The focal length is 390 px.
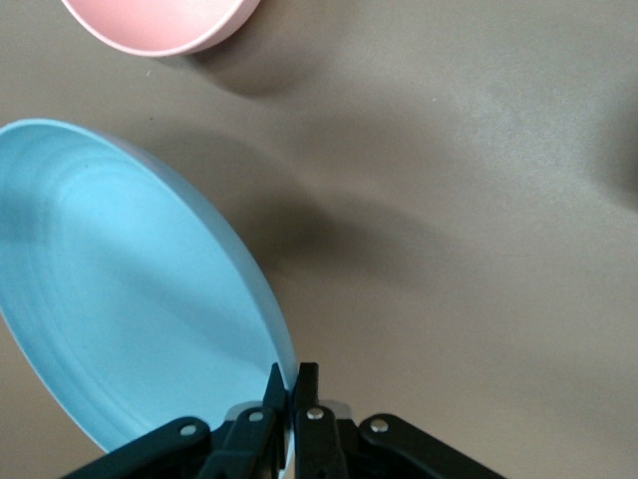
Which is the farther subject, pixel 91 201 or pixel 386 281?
pixel 386 281

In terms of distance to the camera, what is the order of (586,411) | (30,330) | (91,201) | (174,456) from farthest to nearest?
(586,411)
(30,330)
(91,201)
(174,456)

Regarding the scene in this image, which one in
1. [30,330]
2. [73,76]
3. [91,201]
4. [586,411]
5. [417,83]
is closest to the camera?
[91,201]

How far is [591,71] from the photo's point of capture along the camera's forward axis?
0.20 metres

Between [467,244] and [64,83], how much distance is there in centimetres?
31.4

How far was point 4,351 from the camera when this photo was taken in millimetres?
386

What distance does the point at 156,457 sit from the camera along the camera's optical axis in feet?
0.32

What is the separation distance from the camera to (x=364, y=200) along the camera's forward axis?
0.25m

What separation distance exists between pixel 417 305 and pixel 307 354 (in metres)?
0.09

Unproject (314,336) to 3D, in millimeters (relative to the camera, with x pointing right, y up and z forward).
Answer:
(-5, -72, 290)

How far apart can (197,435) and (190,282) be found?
0.07 m

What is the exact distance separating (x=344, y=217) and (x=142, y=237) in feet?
0.43

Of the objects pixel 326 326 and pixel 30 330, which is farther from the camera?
pixel 326 326

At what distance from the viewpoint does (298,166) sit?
0.26 meters

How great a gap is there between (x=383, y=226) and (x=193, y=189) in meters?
0.15

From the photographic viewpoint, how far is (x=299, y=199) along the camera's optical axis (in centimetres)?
26.4

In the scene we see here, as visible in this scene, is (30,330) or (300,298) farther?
(300,298)

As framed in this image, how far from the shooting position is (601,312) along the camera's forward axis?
0.767ft

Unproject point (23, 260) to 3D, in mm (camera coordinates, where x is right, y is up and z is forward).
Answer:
(-144, -10, 185)

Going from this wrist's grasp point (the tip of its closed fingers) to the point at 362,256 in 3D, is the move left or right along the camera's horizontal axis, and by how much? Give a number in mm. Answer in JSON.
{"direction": "right", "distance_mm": 39}

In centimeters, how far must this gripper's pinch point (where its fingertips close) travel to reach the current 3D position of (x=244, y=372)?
2.8

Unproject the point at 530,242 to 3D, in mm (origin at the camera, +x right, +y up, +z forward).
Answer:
(128, -1, 234)

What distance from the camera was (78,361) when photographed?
200 millimetres

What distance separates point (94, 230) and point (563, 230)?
253mm

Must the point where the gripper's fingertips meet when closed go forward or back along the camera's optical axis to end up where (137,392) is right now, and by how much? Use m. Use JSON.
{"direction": "forward", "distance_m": 0.037}

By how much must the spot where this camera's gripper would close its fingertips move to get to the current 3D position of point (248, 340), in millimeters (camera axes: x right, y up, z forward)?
(-21, 16, 4)

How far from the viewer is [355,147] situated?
246mm
